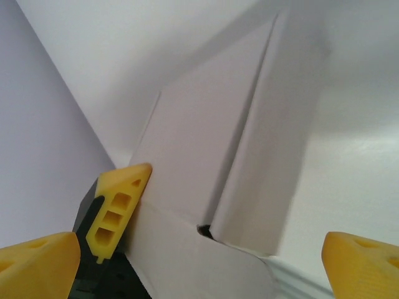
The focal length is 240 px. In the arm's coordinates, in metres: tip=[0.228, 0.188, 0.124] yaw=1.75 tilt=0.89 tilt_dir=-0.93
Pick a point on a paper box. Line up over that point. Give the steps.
Paper box: pixel (205, 143)
Where the gripper would land: (334, 123)
Offset right in the image ≈ -0.026 m
Offset up in the image ≈ 0.017 m (measured in the arm's xy plane; from this camera angle, the point appears below the landing spot)
Image right, in the arm's axes = (cos(yaw), sin(yaw)) = (cos(1.75), sin(1.75)) = (-0.178, 0.984)
Image up, in the arm's axes = (-sin(yaw), cos(yaw)) = (-0.984, -0.178)
Move = offset right × image right + offset up × image up = -0.026 × (-0.178, 0.984) + 0.017 × (-0.984, -0.178) = (-0.012, -0.029) m
Goal = tip + move = (0.228, 0.188) + (-0.012, -0.029) = (0.216, 0.159) m
Distance to move = √((-0.012)² + (-0.029)²) = 0.031 m
Lined up before the move (within 0.02 m)? 0.031 ≥ 0.02, so no
